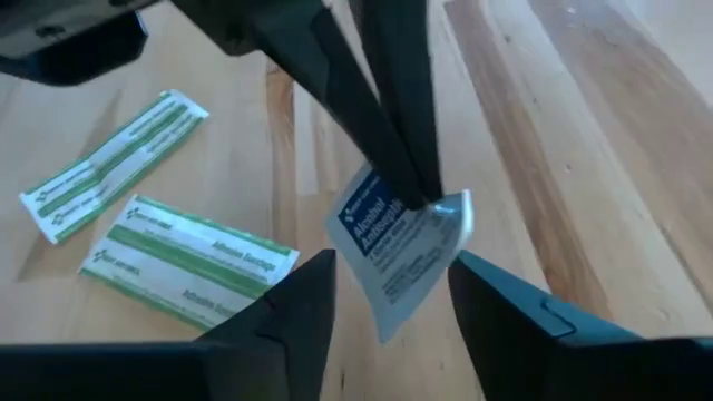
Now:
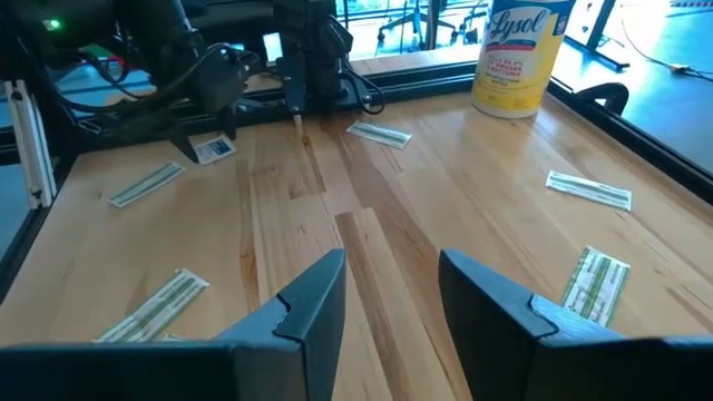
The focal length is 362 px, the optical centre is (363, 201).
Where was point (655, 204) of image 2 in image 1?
out of view
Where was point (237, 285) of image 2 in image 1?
[258, 120]
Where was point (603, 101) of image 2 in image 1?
out of view
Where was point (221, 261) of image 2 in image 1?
[234, 79]
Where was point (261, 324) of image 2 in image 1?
on the gripper
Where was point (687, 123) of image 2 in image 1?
out of view
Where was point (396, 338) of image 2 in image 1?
[587, 243]
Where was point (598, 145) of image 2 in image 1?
out of view
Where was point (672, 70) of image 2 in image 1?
out of view
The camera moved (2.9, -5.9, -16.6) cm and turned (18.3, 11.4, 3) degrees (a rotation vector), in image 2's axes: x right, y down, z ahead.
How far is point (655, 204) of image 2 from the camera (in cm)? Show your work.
In image 1: out of view, so can't triangulate
Estimated depth ≈ 40.1 cm
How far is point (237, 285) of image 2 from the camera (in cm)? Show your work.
In image 1: (258, 120)
Lens distortion: small
With the camera's turn undone = (258, 120) rotated by (-18.3, -11.4, -3) degrees = (175, 244)
Shift in x = 175 - 237 = -62 px
Pixels from centre = 175 - 363 = -188 px
Depth = (focal length · move right - pixels from centre · move ahead) / shift = (362 · 2.9 - (-188) · (-16.6)) / (-62) = (1049.8 - 3120.8) / (-62) = -2071 / (-62) = 33.4 cm
